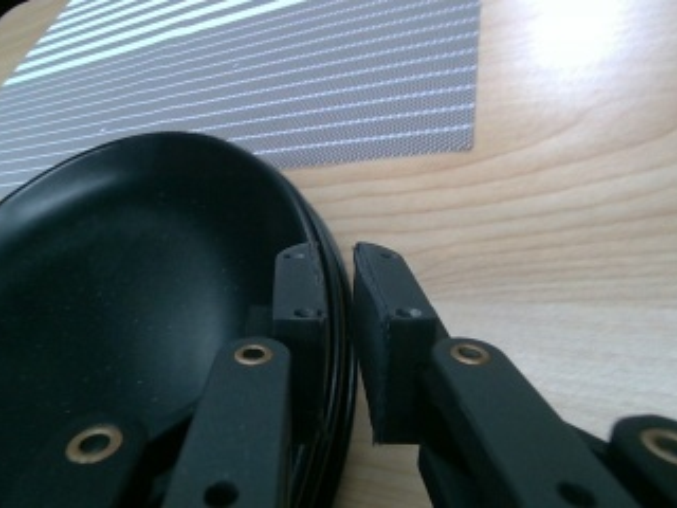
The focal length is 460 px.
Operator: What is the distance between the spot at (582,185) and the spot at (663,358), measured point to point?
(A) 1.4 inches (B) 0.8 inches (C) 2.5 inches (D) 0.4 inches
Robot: (C)
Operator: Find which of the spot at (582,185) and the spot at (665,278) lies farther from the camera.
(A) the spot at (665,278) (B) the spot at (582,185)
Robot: (B)
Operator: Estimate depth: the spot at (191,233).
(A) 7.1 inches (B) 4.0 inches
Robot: (A)
